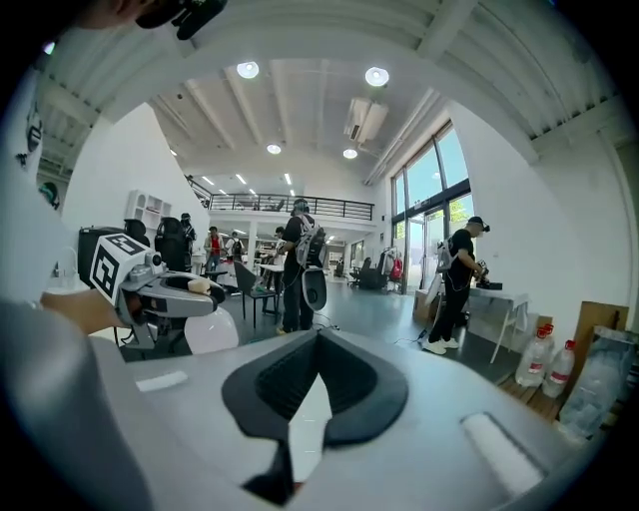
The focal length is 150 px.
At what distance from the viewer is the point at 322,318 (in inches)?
86.34

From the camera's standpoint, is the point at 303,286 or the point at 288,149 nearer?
the point at 303,286

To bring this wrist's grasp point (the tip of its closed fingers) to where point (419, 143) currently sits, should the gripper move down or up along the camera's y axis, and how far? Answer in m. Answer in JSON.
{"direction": "up", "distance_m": 3.146}

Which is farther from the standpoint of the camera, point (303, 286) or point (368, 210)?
point (368, 210)

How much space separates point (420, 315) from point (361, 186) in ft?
17.617

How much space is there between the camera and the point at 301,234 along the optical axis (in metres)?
1.499

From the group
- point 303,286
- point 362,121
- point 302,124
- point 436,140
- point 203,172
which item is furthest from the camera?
point 203,172

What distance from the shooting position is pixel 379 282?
456.9 cm

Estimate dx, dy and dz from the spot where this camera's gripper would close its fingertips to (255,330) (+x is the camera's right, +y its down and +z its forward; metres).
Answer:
(-0.755, 0.836, 1.469)

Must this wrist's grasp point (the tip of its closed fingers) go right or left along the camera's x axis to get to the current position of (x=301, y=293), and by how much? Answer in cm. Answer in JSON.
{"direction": "left", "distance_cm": 20.0}

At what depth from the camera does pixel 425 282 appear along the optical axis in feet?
11.187

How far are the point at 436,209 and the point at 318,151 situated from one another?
505.0 centimetres

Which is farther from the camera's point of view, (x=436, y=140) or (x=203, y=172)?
(x=203, y=172)

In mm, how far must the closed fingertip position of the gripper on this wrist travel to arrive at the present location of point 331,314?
2477

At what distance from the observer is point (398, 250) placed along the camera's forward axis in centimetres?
446.0

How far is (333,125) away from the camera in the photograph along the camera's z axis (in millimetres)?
4250

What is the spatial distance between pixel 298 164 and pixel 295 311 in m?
6.037

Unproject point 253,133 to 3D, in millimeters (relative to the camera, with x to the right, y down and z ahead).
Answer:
(-2593, -4713, 4598)

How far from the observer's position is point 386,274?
4329 mm

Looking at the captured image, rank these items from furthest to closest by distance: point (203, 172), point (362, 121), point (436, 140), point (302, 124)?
1. point (203, 172)
2. point (302, 124)
3. point (362, 121)
4. point (436, 140)

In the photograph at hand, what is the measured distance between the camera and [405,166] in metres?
4.212

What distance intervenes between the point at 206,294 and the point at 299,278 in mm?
1348

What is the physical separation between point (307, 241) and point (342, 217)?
183.62 inches

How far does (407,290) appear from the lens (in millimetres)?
4150

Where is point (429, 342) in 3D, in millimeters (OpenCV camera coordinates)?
(1296, 1041, 1401)

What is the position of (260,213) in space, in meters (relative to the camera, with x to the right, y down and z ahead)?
(-2.353, -1.644, 5.551)

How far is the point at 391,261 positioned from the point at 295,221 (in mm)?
3708
